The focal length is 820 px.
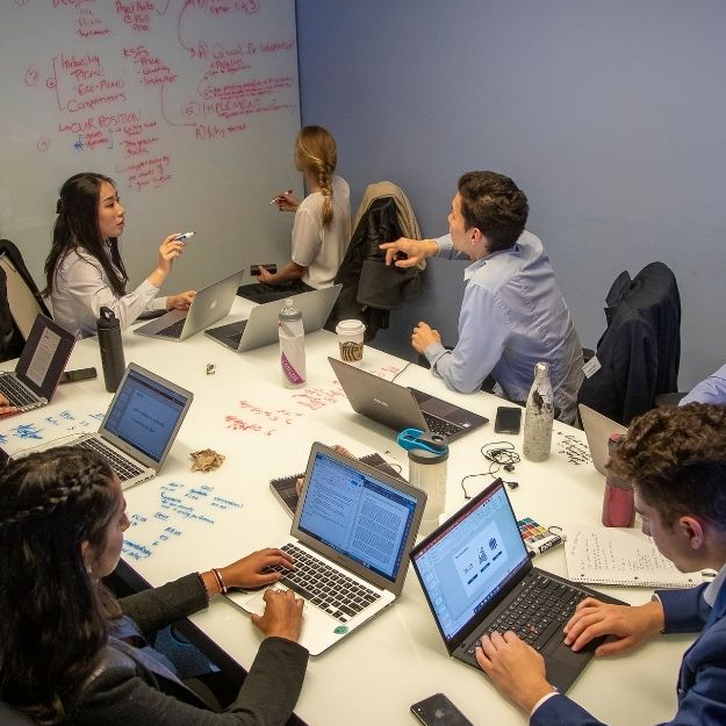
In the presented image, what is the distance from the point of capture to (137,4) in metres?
3.91

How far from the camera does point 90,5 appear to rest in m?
3.75

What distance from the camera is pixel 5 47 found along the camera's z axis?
3.55m

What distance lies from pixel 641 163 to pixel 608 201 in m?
0.22

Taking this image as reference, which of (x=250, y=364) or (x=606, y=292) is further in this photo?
(x=606, y=292)

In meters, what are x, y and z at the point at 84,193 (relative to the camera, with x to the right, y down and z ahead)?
(-1.07, -0.65, 3.16)

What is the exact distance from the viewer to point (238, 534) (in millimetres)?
1941

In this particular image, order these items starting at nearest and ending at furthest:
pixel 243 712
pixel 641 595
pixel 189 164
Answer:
pixel 243 712
pixel 641 595
pixel 189 164

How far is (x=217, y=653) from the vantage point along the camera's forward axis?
5.32ft

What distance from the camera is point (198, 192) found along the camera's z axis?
439 centimetres

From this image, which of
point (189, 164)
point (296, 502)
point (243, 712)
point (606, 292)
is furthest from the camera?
point (189, 164)

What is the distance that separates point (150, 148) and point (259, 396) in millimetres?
2044

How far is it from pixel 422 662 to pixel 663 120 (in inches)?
98.1

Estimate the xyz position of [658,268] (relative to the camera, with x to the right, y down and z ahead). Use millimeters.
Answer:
(979, -312, 2719)

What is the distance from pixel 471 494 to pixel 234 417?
2.69 feet

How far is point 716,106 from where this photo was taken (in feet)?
10.0

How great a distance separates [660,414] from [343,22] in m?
3.58

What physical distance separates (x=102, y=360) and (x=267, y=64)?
2465mm

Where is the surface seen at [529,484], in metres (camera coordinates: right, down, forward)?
(0.42, 0.31, 2.08)

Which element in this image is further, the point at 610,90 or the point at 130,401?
the point at 610,90

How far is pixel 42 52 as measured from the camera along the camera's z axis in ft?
12.0

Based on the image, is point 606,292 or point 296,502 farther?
point 606,292

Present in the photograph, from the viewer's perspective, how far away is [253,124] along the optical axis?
4532 millimetres
